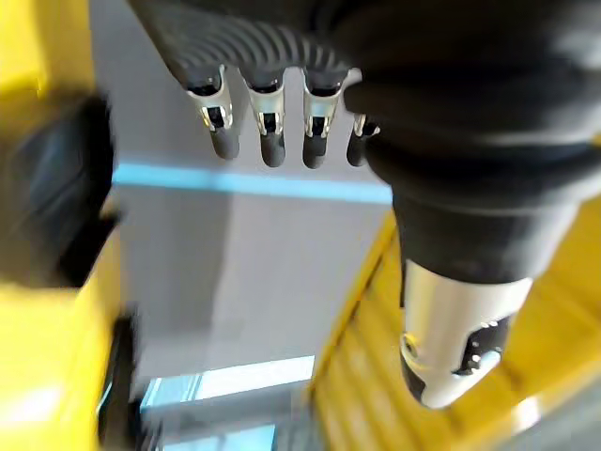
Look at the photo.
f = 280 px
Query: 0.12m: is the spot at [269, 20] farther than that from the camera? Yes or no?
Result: no
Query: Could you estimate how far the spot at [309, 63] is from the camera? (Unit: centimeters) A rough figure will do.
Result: 8cm
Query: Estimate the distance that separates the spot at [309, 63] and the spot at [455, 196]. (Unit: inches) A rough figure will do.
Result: 2in
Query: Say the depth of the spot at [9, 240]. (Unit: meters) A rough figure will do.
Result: 0.15m
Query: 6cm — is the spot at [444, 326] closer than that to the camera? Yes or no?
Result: no
